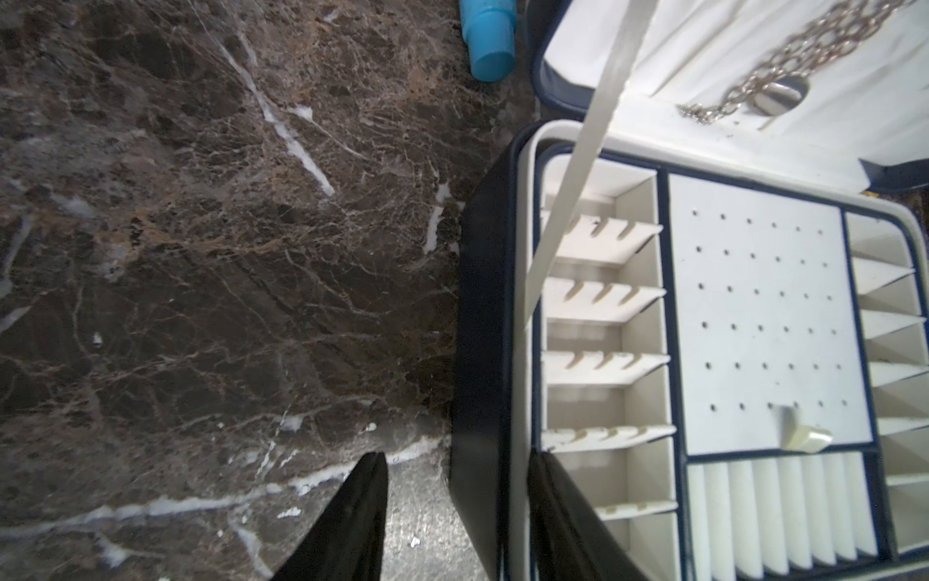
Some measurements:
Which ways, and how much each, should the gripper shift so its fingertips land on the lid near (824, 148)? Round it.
Move the gripper 18 cm to the right, 7 cm up and 11 cm forward.
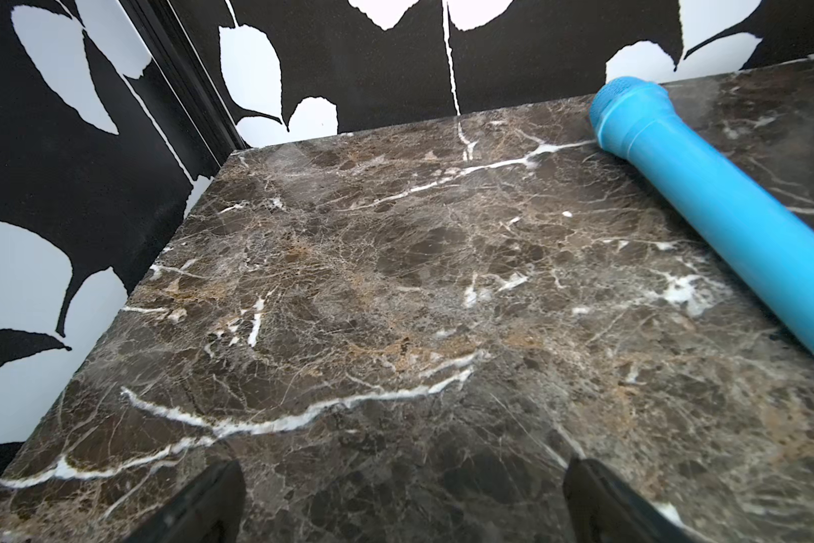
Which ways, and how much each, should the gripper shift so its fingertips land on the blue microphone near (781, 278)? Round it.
Move the gripper 18 cm to the right, 2 cm up and 8 cm forward.
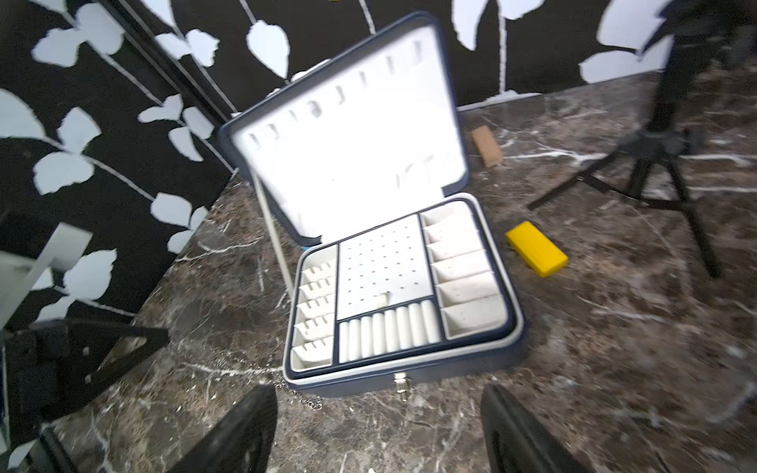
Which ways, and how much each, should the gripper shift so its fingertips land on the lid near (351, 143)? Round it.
Move the gripper 3 cm to the left, 5 cm up and 24 cm forward.
